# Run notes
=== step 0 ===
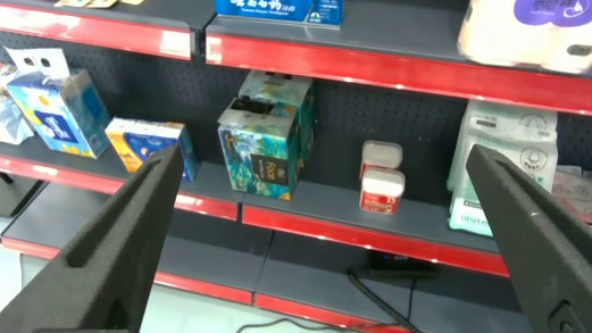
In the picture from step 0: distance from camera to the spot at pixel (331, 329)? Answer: Around 41.2in.
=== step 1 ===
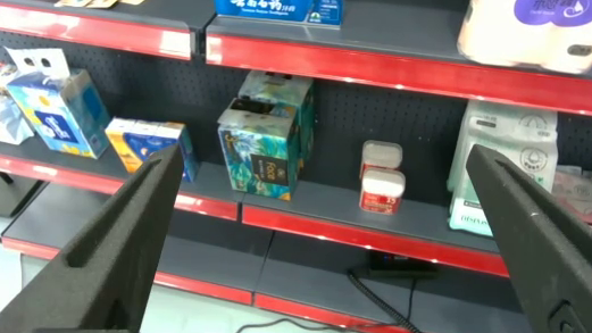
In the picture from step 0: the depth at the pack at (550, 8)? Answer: Around 15.7in.
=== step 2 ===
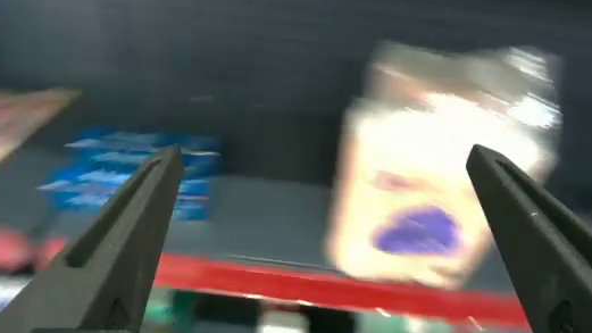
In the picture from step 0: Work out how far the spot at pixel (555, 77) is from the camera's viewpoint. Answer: Around 17.4in.
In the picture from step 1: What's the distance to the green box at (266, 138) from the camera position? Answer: Around 26.2in.
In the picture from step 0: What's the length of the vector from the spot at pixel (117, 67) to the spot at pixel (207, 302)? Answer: Around 26.6in.
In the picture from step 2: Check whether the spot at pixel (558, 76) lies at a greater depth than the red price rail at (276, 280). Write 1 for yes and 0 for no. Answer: 1
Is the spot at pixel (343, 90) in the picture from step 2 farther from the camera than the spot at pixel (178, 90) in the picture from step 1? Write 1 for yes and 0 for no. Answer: 0
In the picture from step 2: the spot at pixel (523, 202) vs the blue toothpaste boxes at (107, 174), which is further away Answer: The blue toothpaste boxes at (107, 174).
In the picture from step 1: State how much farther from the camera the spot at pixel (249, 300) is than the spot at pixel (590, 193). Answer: Around 9.5in.
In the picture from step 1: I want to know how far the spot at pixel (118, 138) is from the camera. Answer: Around 29.0in.
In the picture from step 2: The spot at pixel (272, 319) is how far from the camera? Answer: Around 27.4in.
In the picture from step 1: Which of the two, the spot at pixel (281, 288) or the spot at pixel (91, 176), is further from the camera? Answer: The spot at pixel (281, 288).
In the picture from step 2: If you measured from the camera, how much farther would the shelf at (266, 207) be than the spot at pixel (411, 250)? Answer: Around 4.0in.
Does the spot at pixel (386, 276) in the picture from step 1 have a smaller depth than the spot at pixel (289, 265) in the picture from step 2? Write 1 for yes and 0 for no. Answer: 0
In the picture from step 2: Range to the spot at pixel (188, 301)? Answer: Around 26.9in.
